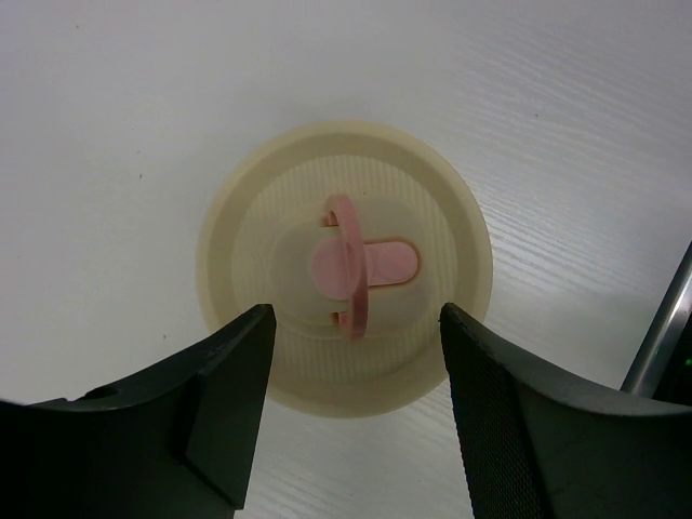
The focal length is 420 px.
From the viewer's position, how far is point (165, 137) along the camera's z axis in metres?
0.230

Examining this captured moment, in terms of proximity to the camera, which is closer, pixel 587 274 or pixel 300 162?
pixel 300 162

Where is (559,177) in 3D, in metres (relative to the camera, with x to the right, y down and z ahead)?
(0.108, -0.043, 0.217)

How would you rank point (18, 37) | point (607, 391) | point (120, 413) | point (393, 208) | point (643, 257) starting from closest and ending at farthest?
point (120, 413), point (607, 391), point (393, 208), point (643, 257), point (18, 37)

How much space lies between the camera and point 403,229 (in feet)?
0.525

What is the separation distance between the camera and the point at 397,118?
222 mm

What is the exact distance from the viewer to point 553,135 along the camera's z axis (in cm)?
21.8

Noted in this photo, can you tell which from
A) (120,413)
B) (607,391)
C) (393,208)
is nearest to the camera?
(120,413)

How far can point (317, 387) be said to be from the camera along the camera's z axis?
0.165 meters

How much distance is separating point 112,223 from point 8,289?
0.070 metres

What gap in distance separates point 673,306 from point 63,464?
254mm

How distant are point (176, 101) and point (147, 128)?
22 millimetres

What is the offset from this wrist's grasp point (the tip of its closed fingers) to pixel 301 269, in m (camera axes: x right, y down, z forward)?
(-0.020, -0.015, 0.013)

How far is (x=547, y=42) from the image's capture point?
21.9 cm

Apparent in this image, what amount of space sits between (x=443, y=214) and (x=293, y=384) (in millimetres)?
88

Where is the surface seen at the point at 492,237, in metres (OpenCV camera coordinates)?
(0.073, -0.012, 0.218)

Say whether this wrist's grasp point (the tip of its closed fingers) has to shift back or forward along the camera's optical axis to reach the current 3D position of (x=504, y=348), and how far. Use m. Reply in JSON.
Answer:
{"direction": "back", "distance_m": 0.047}

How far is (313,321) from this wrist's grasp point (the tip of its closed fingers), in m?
0.022

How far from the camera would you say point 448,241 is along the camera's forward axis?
0.524ft

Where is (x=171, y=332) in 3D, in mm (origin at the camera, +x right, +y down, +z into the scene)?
(-97, 39, 226)

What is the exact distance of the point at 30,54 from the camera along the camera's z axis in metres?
0.236

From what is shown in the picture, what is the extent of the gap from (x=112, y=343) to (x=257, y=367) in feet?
0.465

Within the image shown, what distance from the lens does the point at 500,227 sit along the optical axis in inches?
8.58

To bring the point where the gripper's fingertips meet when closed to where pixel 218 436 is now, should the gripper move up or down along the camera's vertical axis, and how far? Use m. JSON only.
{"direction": "down", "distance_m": 0.020}

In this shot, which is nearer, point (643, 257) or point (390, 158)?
point (390, 158)

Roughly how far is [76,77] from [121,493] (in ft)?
0.822

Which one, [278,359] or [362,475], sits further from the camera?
[362,475]
